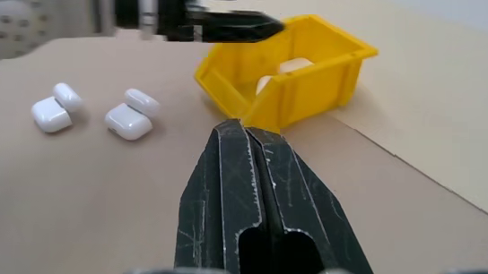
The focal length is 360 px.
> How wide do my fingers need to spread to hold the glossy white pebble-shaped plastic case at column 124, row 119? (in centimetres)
3.2 cm.
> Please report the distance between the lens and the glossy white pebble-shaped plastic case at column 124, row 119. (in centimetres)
37.5 cm.
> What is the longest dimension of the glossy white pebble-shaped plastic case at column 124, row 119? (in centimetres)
4.8 cm.
